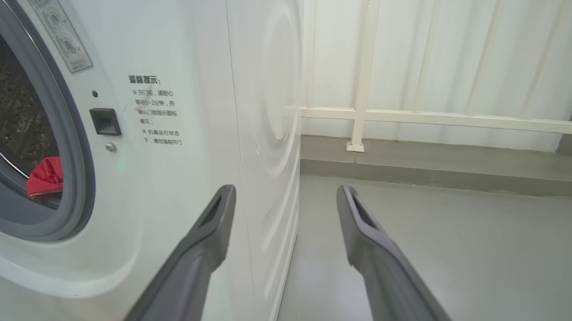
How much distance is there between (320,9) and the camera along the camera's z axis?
2.791 feet

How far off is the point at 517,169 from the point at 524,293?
0.591 m

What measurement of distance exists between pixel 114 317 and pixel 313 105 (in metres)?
0.892

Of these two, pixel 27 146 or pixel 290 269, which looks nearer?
pixel 27 146

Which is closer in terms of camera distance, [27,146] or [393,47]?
[27,146]

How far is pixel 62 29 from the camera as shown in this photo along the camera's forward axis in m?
0.162

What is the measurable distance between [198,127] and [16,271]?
0.399 m

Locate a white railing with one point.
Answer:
(361,115)

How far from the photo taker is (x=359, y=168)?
3.213 feet

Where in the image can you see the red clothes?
[46,177]

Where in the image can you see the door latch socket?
(104, 119)

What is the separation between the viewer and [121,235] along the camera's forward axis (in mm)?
249

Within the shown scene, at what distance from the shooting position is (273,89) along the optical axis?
0.303m

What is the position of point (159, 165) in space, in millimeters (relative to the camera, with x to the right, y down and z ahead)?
(-89, 3, 175)

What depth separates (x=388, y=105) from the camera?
0.991m

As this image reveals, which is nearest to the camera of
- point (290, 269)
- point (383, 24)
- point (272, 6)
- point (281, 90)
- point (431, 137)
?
point (272, 6)

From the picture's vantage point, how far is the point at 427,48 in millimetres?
865

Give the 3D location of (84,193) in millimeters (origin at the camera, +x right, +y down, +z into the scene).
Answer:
(-193, 32, 233)

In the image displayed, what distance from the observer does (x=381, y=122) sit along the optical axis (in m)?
1.077

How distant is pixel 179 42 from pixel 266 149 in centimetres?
18.2
